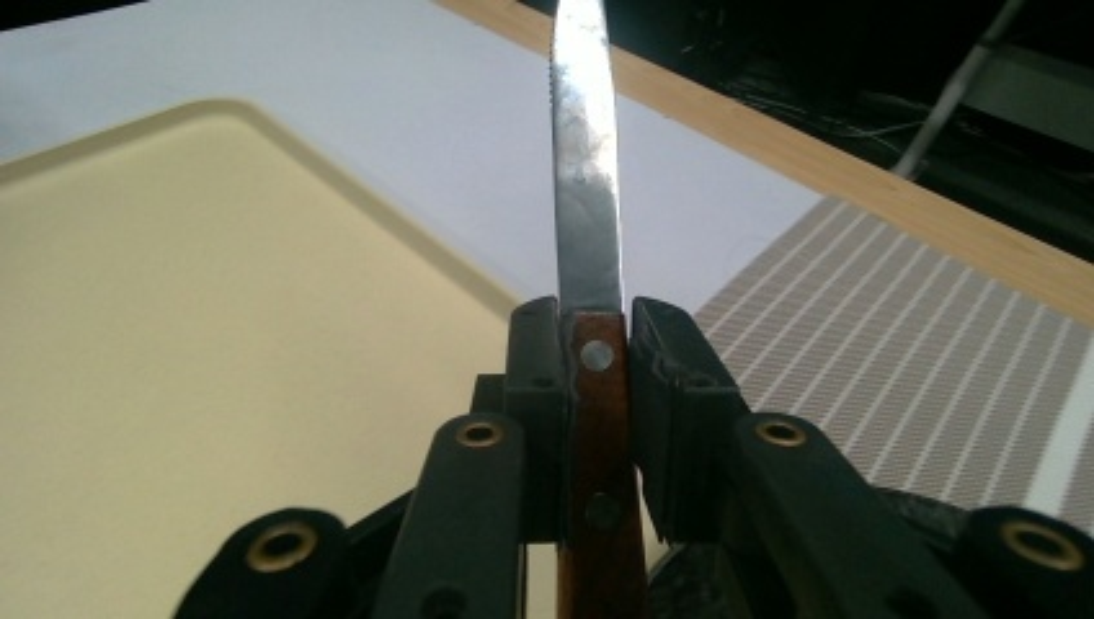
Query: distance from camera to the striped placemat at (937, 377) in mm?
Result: 264 mm
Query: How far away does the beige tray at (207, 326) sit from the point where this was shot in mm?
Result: 250 mm
